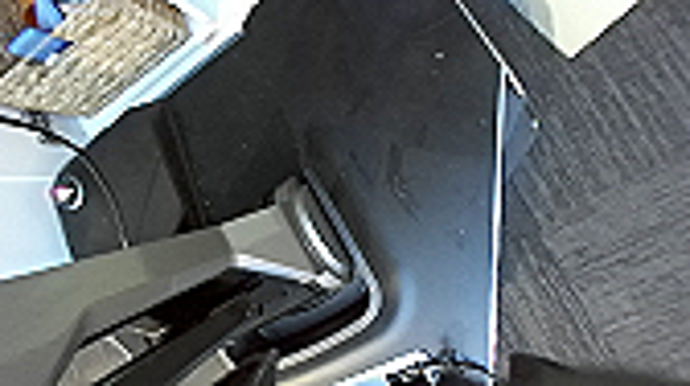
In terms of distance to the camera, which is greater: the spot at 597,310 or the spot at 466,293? The spot at 597,310
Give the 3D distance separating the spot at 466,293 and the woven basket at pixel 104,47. 0.679 m
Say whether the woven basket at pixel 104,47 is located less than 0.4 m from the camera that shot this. No
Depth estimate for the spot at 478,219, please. 0.373 m
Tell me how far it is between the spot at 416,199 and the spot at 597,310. 0.460 m
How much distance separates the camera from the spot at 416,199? 0.393 m
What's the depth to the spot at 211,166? 0.520 m
